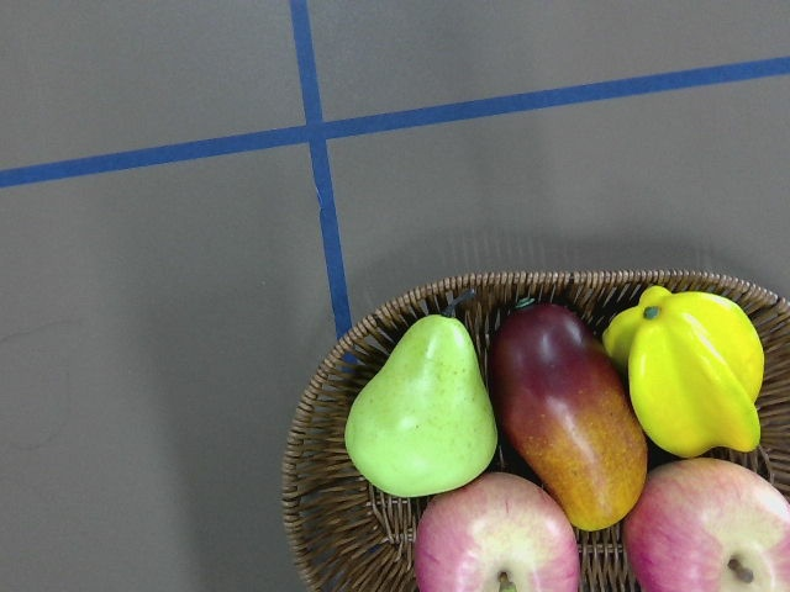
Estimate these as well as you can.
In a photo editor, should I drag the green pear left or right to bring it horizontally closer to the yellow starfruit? right
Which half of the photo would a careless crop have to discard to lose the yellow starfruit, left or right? right
